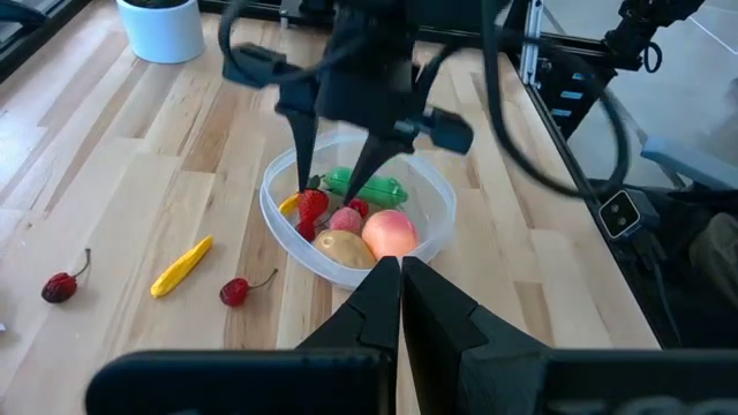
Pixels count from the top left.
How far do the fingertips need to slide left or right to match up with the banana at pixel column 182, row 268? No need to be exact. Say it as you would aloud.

One hundred seventy-six millimetres left

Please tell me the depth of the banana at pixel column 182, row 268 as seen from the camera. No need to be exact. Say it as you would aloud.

Three hundred twenty-four millimetres

